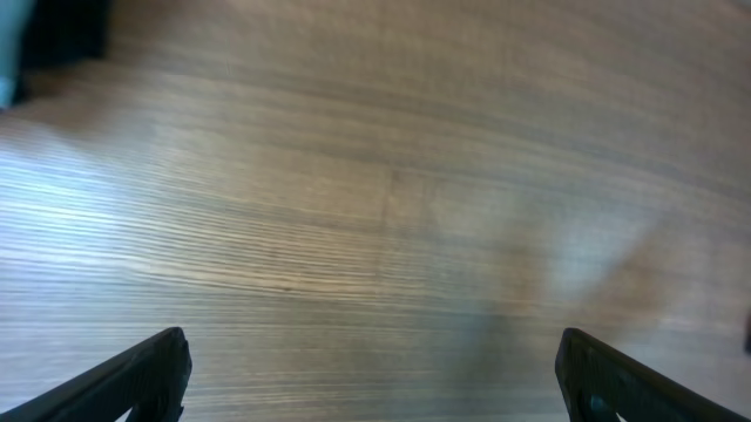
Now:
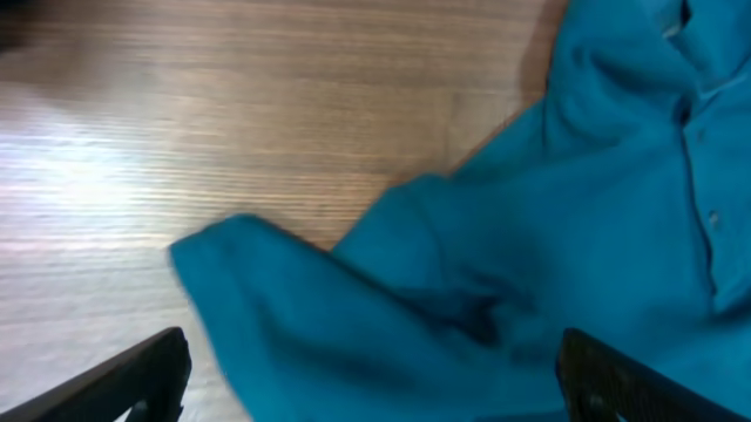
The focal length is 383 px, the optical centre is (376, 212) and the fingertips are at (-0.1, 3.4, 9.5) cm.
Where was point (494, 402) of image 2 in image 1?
out of view
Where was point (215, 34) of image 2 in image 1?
[209, 105]
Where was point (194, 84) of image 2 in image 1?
[185, 140]
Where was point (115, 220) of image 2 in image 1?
[97, 241]
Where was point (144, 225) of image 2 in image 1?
[122, 248]
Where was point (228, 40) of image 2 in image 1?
[219, 110]
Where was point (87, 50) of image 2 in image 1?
[105, 105]
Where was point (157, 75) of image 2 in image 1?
[157, 130]
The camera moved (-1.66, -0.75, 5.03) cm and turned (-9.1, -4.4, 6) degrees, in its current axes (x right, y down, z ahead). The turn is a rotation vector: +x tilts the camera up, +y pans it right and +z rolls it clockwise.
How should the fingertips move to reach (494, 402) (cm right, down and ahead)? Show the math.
Same point in image 1: out of view, so can't triangulate
Depth by eye ≈ 22.8 cm
Right of the camera ≈ 7.1 cm
Down from the camera ≈ 11.5 cm
From the fingertips = (right, down, depth) - fingertips = (7.1, 11.5, 22.8) - (-0.1, 3.4, 9.5) = (7.2, 8.1, 13.3) cm
Between the fingers? no
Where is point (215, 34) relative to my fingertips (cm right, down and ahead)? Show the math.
Same point in image 1: (209, 105)
Lens distortion: small
Corrected for the turn = (209, 105) rotated by (9.1, 4.4, -6) degrees = (221, 58)
Shift in y = 58 - 34 = 24 px
Pixels from centre = 58 - 212 = -154 px
Depth = (focal length × move down - pixels from centre × move ahead) / shift = (383 × (-0.75) - (-154) × 5.03) / 24 = (-287.25 - (-774.62)) / 24 = 487.37 / 24 = 20.3 cm
Right of the camera = (x - centre x) × depth / focal length = (215 - 376) × 20.3 / 383 = -8.5 cm
Down from the camera = (y - centre y) × depth / focal length = (34 - 212) × 20.3 / 383 = -9.4 cm
From the fingertips = (right, down, depth) - fingertips = (-8.5, -9.4, 20.3) - (-0.1, 3.4, 9.5) = (-8.4, -12.8, 10.8) cm
Between the fingers? no
